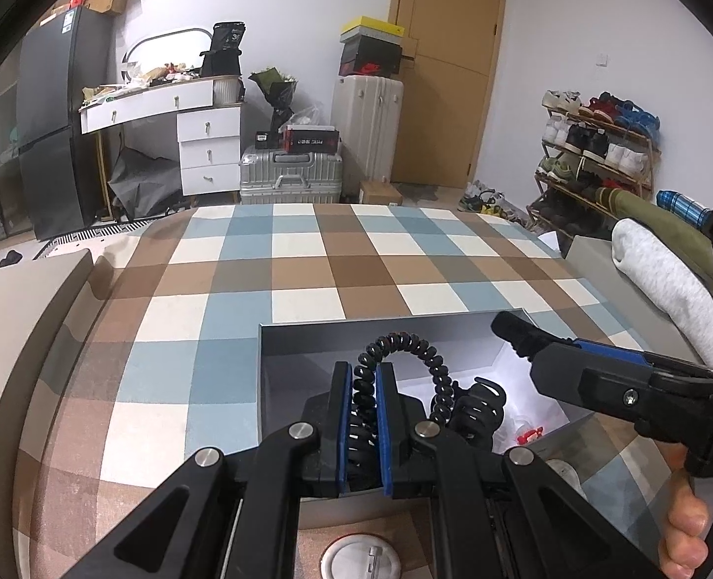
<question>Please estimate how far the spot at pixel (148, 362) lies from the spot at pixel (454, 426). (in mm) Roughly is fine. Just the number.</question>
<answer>222</answer>
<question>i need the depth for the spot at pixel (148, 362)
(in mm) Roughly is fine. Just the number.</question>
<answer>194</answer>
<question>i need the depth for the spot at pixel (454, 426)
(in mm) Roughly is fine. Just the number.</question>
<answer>146</answer>
